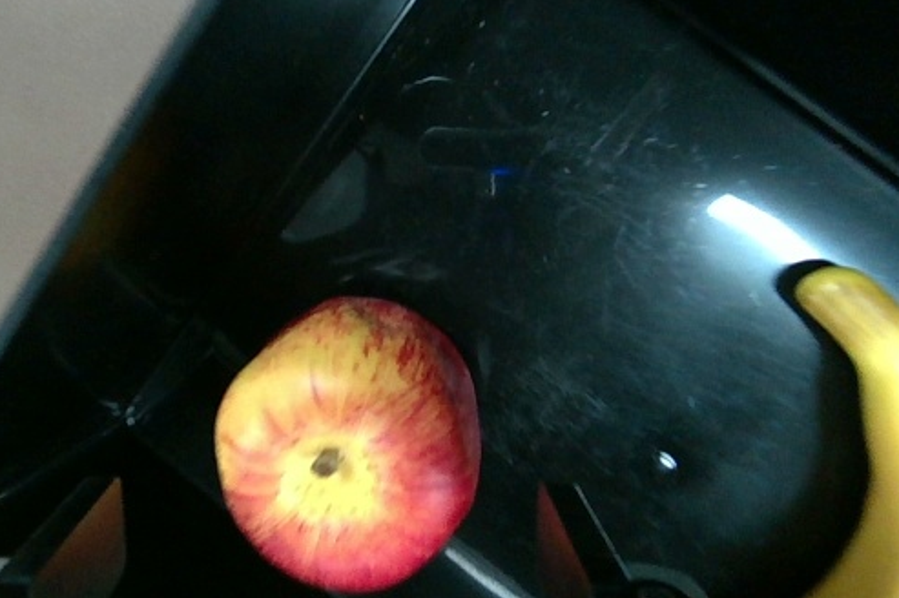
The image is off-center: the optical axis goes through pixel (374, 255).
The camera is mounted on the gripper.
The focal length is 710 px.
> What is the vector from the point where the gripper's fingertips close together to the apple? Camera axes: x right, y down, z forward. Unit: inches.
(0.1, -0.8, 0.1)
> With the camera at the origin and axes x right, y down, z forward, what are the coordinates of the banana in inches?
(5.4, 3.4, 7.3)
